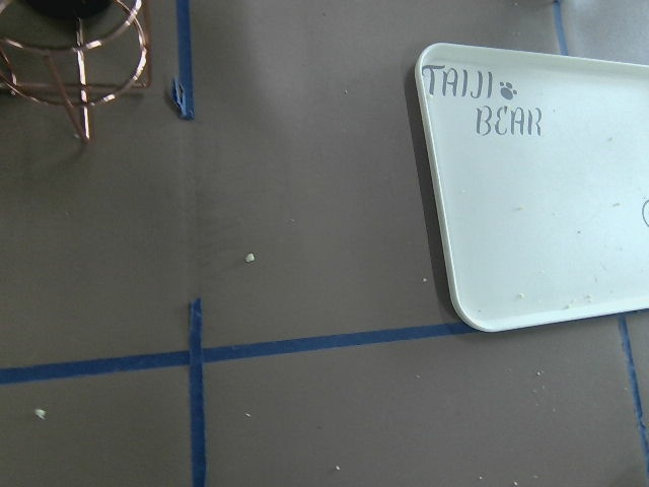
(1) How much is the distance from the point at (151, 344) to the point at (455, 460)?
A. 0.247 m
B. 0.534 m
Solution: A
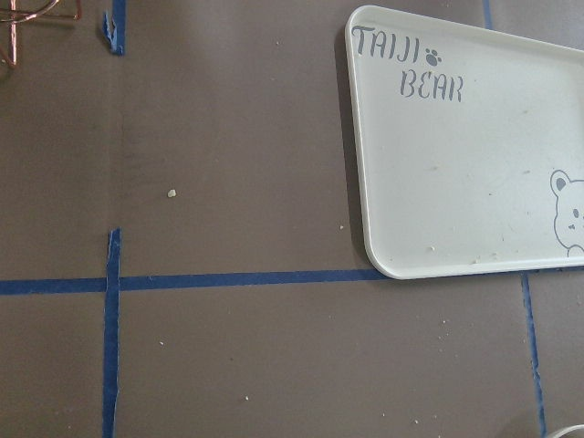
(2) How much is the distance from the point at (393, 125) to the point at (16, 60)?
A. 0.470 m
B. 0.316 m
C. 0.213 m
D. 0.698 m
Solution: B
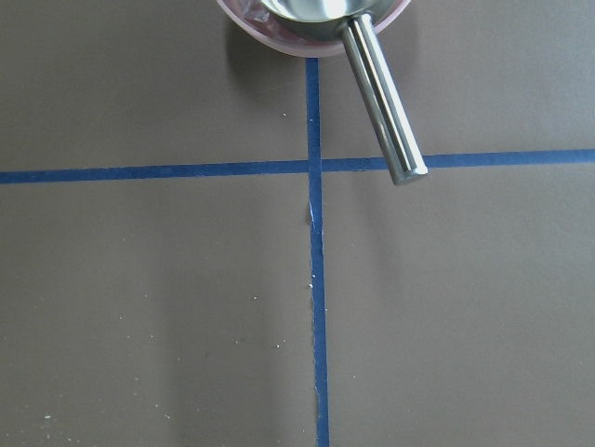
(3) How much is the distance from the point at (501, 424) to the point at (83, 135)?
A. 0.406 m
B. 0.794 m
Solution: A
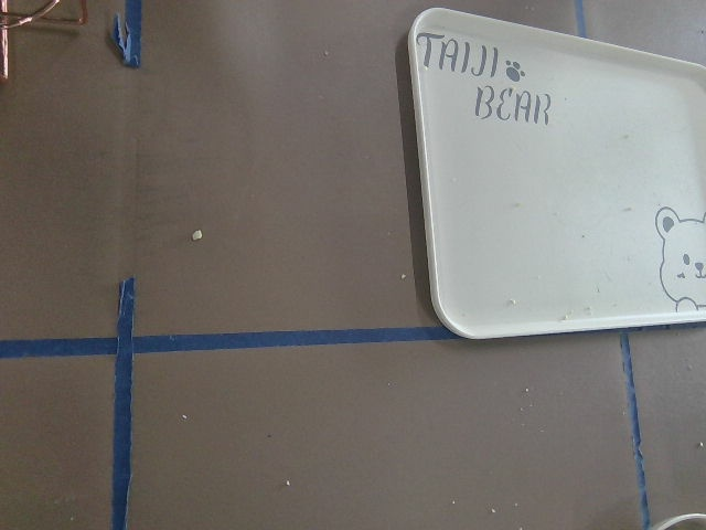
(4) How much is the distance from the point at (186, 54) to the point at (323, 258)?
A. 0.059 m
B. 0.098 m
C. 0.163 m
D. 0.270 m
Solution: C
